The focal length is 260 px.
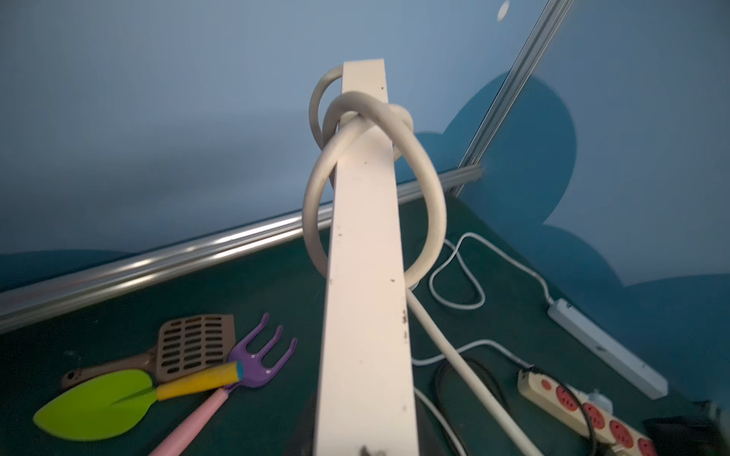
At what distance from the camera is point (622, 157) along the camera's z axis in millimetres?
516

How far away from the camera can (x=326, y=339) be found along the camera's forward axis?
0.069 metres

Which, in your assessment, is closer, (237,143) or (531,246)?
(237,143)

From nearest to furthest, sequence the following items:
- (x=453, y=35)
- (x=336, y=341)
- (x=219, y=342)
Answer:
(x=336, y=341), (x=219, y=342), (x=453, y=35)

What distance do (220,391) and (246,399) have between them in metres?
0.036

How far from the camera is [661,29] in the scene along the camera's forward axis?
1.435 feet

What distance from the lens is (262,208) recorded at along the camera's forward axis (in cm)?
44.0

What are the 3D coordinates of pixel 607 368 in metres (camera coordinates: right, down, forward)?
(0.511, 0.231, 0.525)

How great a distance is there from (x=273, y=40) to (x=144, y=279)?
0.318 metres

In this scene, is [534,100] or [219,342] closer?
[219,342]

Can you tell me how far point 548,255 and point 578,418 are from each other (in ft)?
1.232

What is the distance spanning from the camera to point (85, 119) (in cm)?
23.9

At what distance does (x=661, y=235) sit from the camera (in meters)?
0.506

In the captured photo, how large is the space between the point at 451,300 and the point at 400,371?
504 millimetres

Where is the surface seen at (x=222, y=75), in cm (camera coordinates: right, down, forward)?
(-14.9, -17.6, 27.8)

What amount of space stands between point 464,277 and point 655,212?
0.376 metres

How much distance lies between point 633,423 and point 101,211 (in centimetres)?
88.8

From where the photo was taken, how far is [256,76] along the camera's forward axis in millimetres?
297

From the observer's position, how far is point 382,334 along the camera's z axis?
2.74 inches

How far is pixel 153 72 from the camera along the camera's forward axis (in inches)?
9.62

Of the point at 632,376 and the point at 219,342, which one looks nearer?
the point at 219,342

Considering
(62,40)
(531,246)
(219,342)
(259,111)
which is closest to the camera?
(62,40)

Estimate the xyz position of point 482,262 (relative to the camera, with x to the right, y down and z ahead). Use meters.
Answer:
(0.302, 0.034, 0.628)
